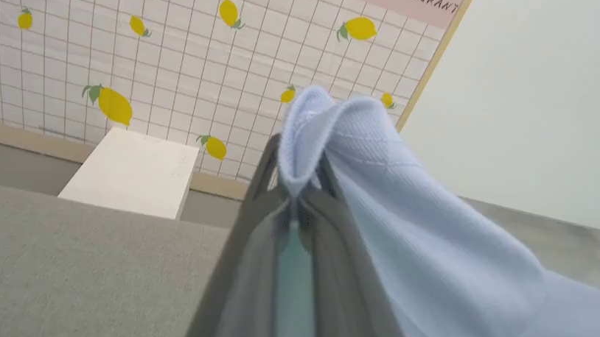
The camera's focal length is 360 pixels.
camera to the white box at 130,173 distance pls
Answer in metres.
0.768 metres
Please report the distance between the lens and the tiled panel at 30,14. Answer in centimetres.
67.6 centimetres
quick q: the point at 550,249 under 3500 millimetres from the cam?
Yes
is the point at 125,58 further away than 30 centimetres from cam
Yes
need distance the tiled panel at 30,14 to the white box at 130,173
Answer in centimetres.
39.6 centimetres
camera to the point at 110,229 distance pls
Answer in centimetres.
39.5 centimetres
